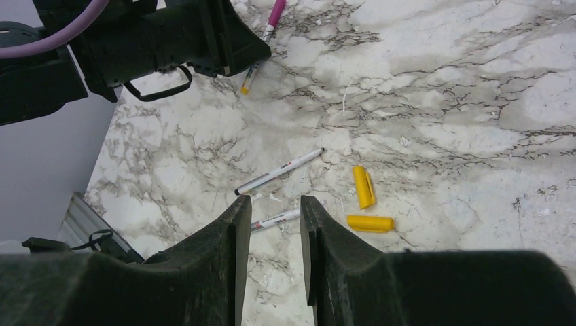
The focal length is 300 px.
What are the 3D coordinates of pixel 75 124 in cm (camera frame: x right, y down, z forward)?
(-45.3, -8.5, 61.4)

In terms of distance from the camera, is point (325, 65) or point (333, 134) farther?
point (325, 65)

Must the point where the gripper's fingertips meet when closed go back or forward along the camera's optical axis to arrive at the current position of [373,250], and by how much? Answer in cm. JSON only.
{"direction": "back", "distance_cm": 7.0}

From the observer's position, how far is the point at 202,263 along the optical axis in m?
0.066

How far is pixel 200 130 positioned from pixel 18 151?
1.305 feet

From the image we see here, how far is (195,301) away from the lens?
5.7cm

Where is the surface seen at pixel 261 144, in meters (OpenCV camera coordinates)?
(-0.036, -0.026, 0.374)

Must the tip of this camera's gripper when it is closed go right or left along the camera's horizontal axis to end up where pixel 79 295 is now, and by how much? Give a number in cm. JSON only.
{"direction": "left", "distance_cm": 1.6}

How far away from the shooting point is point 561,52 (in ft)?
0.733

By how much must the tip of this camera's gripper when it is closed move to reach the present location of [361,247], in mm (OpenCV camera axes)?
(27, 5, -67)

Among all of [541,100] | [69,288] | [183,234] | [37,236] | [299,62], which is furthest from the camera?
[37,236]

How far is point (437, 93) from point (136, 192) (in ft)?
1.604

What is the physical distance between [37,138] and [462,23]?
28.65 inches

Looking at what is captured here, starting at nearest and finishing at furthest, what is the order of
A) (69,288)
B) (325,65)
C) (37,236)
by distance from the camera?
(69,288) → (325,65) → (37,236)

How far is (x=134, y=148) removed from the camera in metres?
0.551

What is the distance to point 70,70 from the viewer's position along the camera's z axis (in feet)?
0.776

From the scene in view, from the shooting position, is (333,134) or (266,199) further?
(266,199)

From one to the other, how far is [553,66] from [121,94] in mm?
695

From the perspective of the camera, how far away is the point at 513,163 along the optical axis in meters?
0.226

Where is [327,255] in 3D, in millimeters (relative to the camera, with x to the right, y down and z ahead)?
(10, 23, 76)

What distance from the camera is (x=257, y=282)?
33.6 cm

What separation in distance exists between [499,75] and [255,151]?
0.263 metres

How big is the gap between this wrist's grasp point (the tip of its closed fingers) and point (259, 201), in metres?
0.213

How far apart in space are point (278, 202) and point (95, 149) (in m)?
0.533

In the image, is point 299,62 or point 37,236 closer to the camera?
point 299,62

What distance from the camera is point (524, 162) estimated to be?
0.222 meters

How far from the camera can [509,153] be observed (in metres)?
0.228
